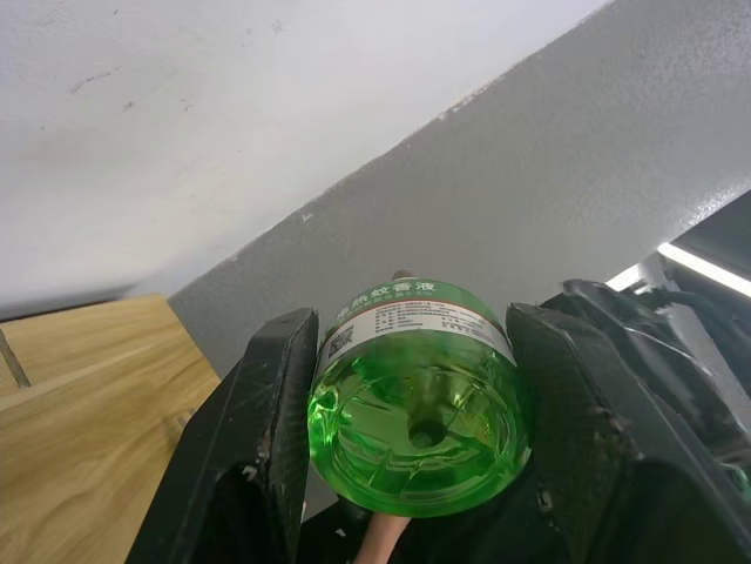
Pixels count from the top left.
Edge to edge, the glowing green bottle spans 3.8 cm.
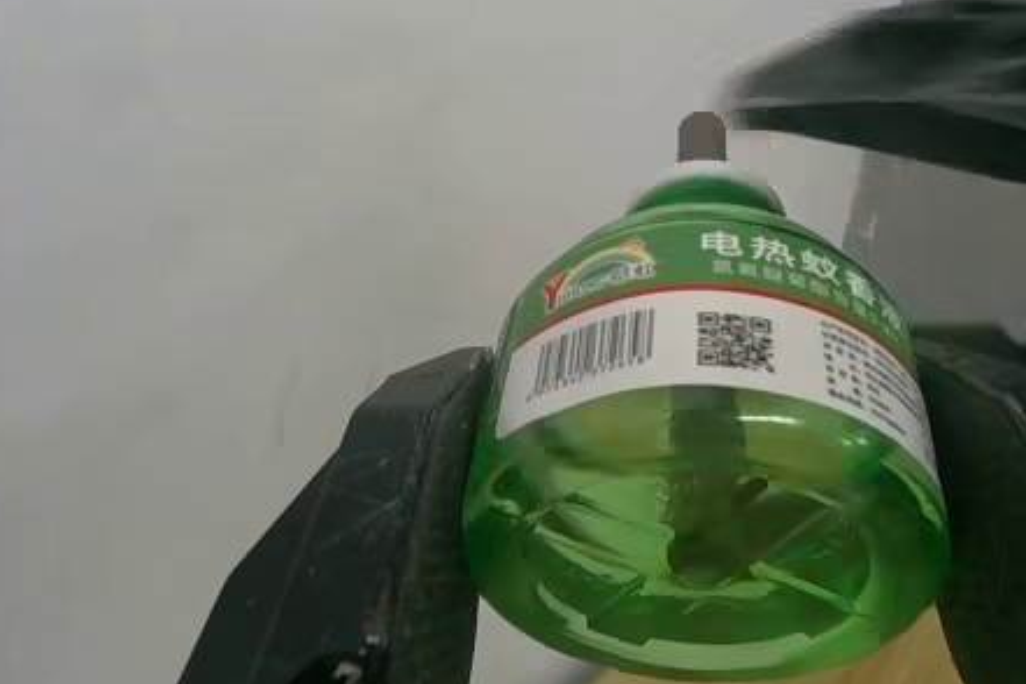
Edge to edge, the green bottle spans 4.8 cm.
